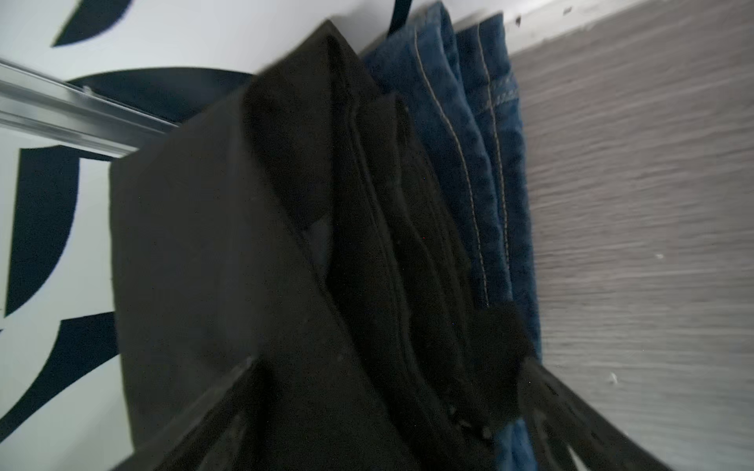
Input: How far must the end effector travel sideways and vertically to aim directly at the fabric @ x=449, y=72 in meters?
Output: right: 0.031, up: 0.093
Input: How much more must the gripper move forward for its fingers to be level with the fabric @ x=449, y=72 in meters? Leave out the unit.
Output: 0.080
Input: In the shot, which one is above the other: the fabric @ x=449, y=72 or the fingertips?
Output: the fabric @ x=449, y=72
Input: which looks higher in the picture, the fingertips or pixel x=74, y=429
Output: the fingertips
